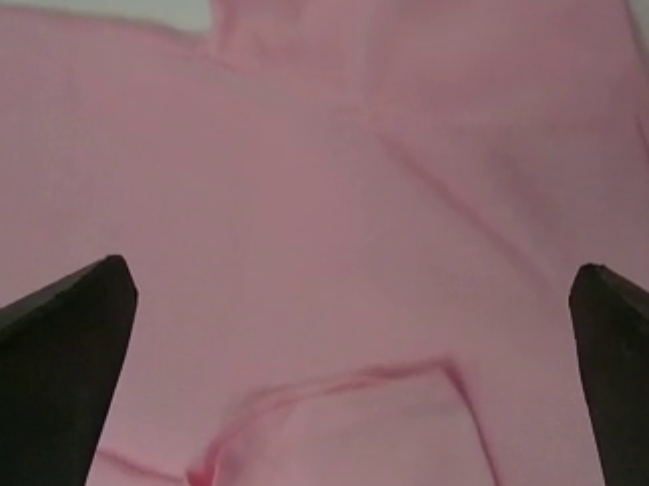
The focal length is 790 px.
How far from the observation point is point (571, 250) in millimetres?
267

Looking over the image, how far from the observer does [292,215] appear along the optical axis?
0.34 metres

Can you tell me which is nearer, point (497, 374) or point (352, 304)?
point (497, 374)

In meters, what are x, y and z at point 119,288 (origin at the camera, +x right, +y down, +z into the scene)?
(-0.037, 0.008, 0.147)

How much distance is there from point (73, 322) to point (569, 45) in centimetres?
18.8

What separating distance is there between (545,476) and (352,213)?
0.12m

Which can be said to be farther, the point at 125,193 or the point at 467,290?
the point at 125,193

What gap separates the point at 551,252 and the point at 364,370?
101 millimetres

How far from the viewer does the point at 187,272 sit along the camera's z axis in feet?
1.25

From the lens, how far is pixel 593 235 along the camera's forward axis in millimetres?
261

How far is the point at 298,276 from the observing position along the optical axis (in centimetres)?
34.1

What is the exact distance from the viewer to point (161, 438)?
0.42m

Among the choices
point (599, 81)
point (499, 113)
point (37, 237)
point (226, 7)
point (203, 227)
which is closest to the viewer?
point (599, 81)

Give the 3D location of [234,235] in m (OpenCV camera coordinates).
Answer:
(-0.040, -0.004, 0.357)

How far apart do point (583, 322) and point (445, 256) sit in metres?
0.16

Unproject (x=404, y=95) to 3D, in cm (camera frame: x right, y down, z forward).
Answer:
(3.0, -5.5, 28.9)

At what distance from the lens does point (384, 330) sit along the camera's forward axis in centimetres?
32.2

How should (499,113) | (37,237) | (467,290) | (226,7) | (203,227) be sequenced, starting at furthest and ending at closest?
(37,237) → (203,227) → (226,7) → (467,290) → (499,113)

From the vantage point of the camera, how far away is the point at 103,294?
0.452 ft

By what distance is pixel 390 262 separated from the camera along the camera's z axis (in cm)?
31.2

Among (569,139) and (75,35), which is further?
(75,35)

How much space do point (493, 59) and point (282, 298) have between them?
143mm

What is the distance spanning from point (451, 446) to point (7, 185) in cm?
28.3
